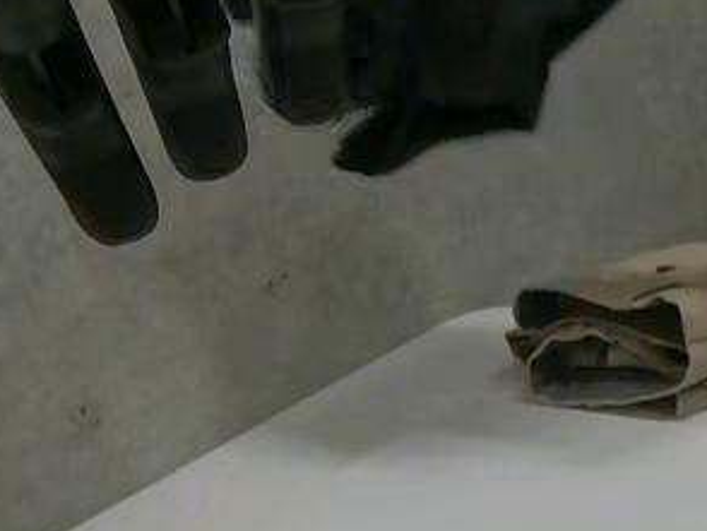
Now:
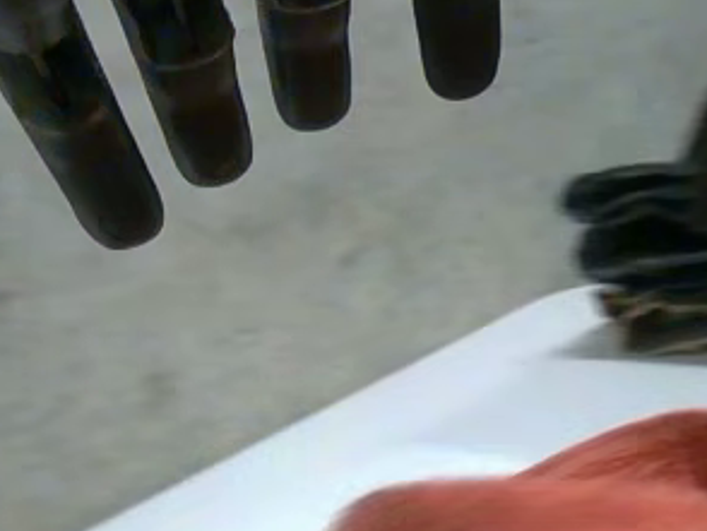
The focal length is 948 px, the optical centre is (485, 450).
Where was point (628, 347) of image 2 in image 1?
[539, 389]
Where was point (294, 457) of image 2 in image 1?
[222, 490]
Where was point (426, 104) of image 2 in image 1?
hidden
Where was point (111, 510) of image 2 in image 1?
out of view
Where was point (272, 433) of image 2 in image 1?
[197, 458]
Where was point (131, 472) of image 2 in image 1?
[59, 501]
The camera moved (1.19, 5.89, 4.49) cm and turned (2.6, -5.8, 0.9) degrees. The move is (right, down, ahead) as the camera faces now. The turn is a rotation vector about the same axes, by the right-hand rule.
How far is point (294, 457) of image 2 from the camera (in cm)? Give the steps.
Same point in image 1: (222, 490)
Lens distortion: small
With the camera's turn undone = (222, 490) rotated by (-2.6, 5.8, -0.9) degrees = (323, 535)
Parallax in y = 535 − 457 = 78 px
Pixels from centre = 535 − 450 = 85 px
Depth = (focal length × move down − pixels from centre × move ahead) ÷ parallax = (948 × 5.89 − 85 × 4.49) ÷ 78 = (5583.72 − 381.65) ÷ 78 = 5202.07 ÷ 78 = 66.7 cm
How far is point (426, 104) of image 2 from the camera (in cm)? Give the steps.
Same point in image 1: hidden, so can't triangulate
Estimated depth ≈ 85.5 cm
